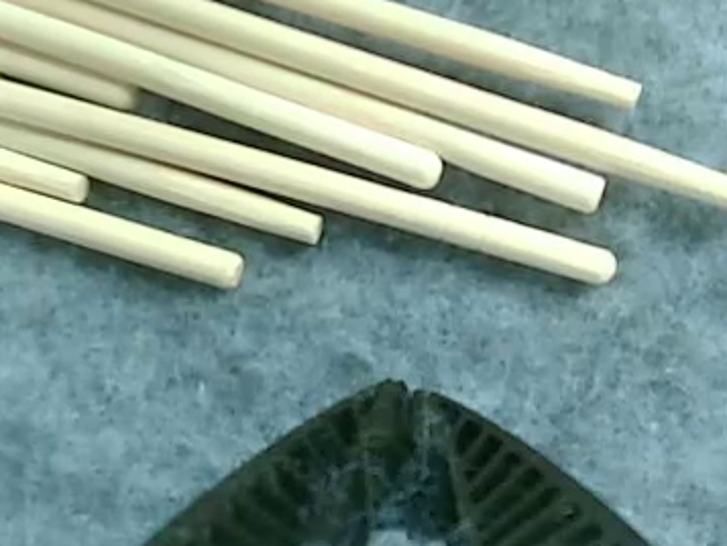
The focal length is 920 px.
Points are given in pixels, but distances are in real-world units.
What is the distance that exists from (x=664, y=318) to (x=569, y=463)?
26 millimetres

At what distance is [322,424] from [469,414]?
0.72 inches

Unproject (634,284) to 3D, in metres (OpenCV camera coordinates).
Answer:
(0.041, 0.002, 0.136)

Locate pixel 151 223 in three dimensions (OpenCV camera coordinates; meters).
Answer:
(-0.033, -0.008, 0.148)

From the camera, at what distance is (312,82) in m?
0.14

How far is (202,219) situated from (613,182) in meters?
0.06

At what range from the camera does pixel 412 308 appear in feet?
0.46

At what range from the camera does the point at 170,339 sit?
145mm

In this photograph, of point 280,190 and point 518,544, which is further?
point 280,190

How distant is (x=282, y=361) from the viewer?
14.2 cm

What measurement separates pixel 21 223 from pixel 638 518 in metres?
0.10

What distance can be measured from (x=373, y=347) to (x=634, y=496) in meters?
0.04

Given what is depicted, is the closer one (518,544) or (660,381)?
(518,544)

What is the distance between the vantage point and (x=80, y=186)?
14.6 cm

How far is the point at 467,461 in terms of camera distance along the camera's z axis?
0.356 ft

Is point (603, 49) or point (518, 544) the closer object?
point (518, 544)

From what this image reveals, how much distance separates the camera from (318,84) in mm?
141

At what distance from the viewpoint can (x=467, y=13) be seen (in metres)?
0.14

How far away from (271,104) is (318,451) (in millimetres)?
55

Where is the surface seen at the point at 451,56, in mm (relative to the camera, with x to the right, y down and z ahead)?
(13, -34, 140)

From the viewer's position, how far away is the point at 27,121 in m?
0.15
